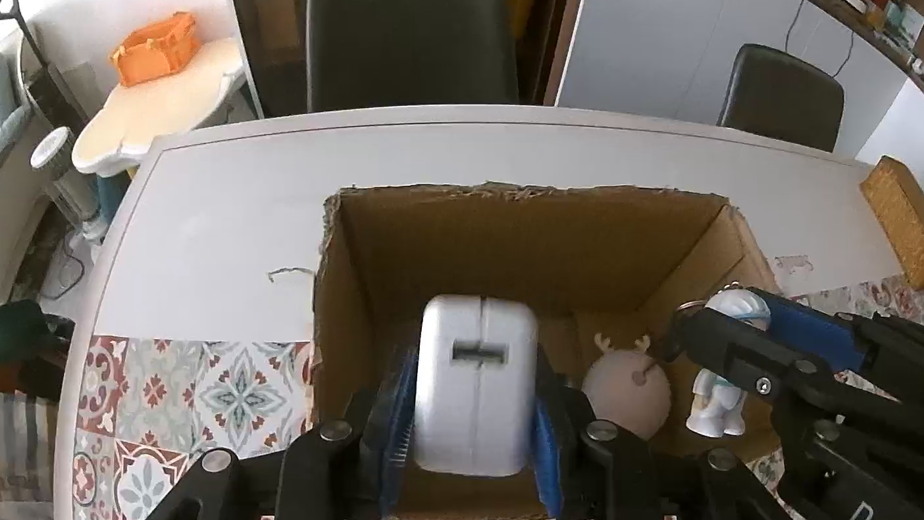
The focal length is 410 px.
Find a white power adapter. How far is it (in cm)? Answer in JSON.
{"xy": [477, 386], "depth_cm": 8.6}
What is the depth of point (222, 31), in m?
1.062
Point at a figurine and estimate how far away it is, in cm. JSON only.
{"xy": [720, 399], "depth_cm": 10.9}
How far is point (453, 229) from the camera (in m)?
0.209
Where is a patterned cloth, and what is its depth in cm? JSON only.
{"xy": [164, 399], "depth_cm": 25.4}
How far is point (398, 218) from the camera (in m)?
0.198
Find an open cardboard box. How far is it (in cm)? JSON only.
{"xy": [526, 228], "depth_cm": 21.4}
